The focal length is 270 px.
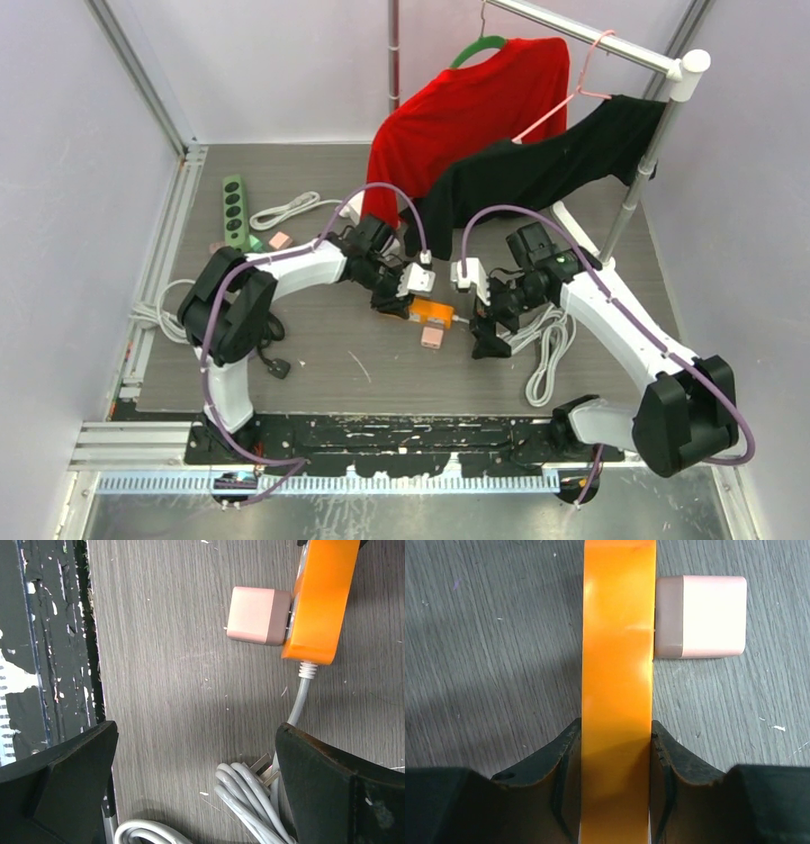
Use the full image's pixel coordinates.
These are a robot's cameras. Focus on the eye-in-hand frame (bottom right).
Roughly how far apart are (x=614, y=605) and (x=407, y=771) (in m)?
0.095

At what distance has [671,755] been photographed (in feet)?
0.299

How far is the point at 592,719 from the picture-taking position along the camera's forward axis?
0.381 ft

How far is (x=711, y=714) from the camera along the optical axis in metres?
0.165

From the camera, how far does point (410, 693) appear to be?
176 mm

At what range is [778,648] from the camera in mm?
160

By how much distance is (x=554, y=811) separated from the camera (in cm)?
7.6

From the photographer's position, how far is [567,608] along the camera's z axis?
6.57 inches

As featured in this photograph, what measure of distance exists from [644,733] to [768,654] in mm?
101

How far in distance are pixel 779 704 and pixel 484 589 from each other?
7.59 inches

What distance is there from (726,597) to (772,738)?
9.1cm

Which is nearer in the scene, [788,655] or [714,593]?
[714,593]

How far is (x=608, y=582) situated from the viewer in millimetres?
113

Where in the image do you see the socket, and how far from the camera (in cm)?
(714, 616), 13.3 cm

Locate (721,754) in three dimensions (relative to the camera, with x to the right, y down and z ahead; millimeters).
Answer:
(71, 38, 165)

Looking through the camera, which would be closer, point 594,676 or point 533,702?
point 594,676

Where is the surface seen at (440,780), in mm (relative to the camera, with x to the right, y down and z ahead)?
(-21, 11, 35)
